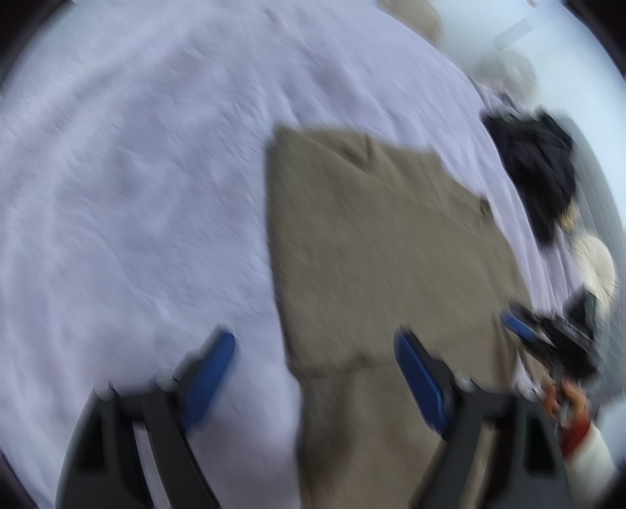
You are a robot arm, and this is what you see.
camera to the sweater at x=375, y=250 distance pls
about 6.7 in
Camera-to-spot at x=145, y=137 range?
about 4.1 in
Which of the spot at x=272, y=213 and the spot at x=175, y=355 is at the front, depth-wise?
the spot at x=175, y=355
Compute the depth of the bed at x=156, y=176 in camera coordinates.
about 4.3 in
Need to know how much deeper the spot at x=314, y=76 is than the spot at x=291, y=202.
about 2.1 in
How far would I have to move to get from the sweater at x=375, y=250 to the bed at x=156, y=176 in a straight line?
about 6.0 in
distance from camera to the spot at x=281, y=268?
about 5.1 in
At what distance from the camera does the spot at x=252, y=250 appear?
about 5.2 in
